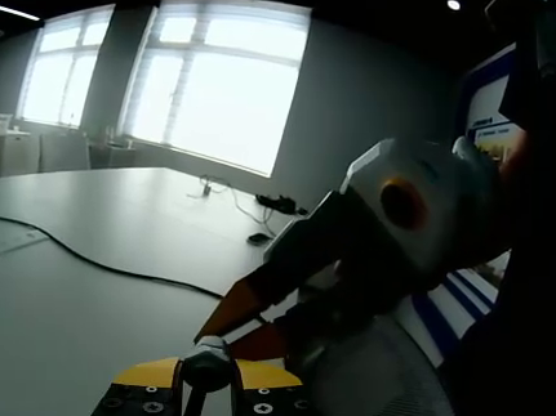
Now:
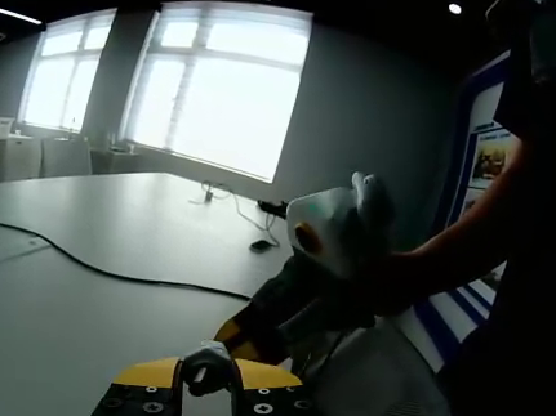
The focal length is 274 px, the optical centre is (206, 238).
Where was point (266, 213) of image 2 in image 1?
[264, 206]
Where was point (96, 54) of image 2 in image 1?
[94, 50]
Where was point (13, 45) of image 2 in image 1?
[11, 42]
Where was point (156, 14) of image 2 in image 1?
[155, 10]
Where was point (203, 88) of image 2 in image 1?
[201, 83]
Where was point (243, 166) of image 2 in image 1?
[241, 161]
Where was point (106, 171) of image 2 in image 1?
[104, 166]
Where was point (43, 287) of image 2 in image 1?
[40, 279]
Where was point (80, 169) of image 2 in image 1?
[78, 164]
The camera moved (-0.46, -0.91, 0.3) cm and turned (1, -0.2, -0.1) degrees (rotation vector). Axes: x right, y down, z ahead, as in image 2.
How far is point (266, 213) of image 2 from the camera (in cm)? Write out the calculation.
In image 1: (264, 206)
Lens distortion: small
Corrected for the turn = (264, 206) rotated by (-1, 0.2, 0.1) degrees = (265, 211)
Shift in y = 211 - 213 = -2 px, too small to triangulate
Depth by eye ≈ 168.7 cm
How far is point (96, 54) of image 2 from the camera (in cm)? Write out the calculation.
In image 1: (94, 50)
Lens distortion: too large to triangulate
Depth by eye ≈ 299.4 cm
